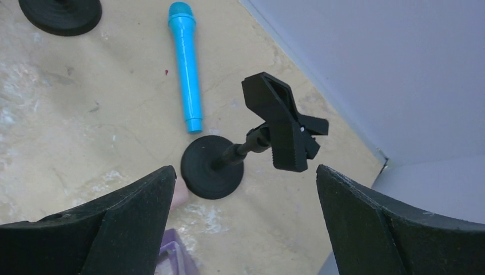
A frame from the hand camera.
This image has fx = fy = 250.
the blue microphone depth value: 43 cm
estimated depth of the round-base stand located at (213, 183): 41 cm
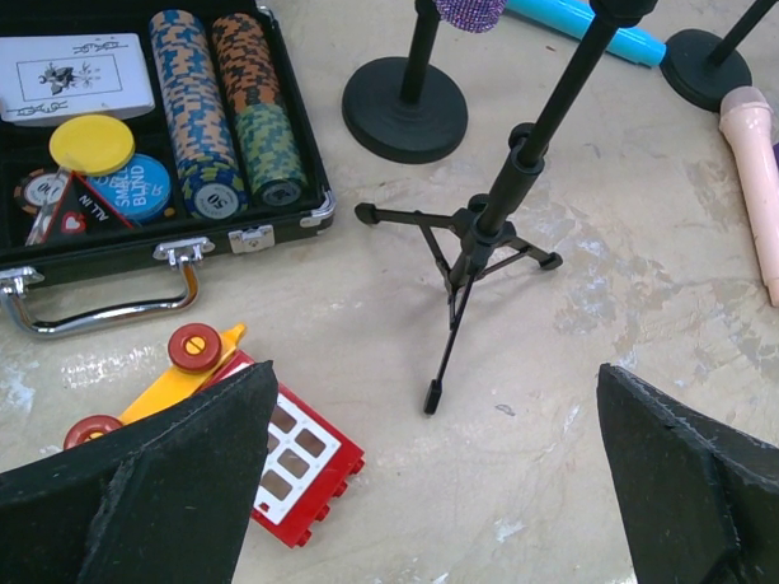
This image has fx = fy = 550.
the glittery purple microphone depth value: 28 cm
estimated depth of the black tripod located at (482, 218): 32 cm
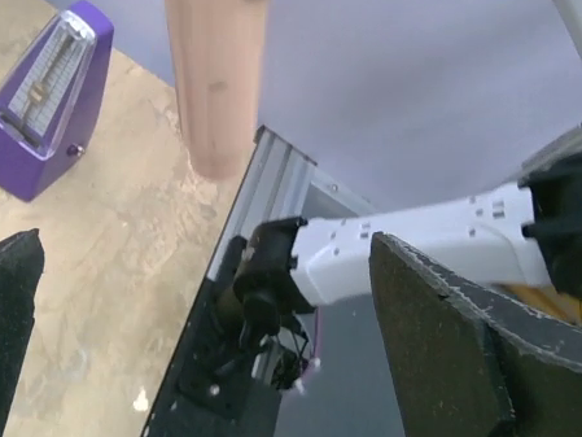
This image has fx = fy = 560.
the purple metronome depth value: 53 cm
